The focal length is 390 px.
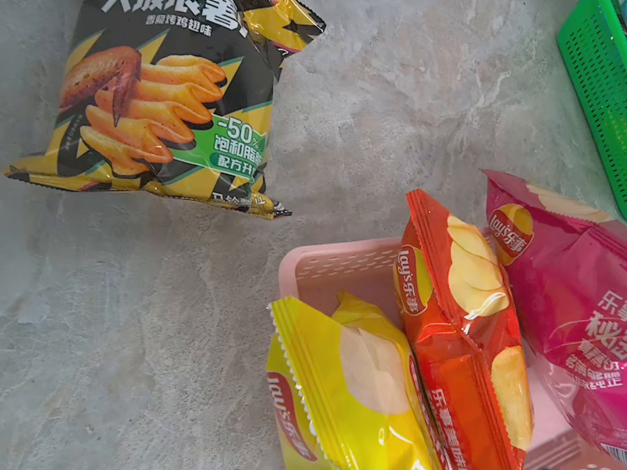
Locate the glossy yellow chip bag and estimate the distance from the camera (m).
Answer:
(351, 442), 0.144 m

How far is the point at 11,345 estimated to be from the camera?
0.932 feet

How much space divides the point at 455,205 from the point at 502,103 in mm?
170

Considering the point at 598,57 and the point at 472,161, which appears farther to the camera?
the point at 598,57

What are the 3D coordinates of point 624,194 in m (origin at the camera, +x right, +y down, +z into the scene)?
(0.442, -0.055, 0.482)

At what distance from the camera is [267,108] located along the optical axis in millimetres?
294

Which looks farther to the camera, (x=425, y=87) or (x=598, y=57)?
(x=598, y=57)

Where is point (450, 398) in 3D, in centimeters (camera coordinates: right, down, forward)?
(7.7, 8.6, 20.3)

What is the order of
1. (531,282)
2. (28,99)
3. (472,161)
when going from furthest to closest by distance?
(472,161), (28,99), (531,282)

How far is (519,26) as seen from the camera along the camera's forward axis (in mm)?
530

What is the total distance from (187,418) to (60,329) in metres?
0.10

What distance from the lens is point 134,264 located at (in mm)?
315

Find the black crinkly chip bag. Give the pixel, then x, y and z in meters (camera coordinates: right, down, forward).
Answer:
(165, 79), at (-0.087, -0.089, 0.271)

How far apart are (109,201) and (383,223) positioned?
0.729 feet

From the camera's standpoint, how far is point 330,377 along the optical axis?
14.7 cm

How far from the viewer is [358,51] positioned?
0.43m

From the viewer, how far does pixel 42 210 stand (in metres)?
0.31

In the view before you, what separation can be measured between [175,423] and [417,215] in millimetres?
217

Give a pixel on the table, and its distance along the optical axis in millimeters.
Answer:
(31, 320), 290 millimeters

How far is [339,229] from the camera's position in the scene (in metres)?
0.37
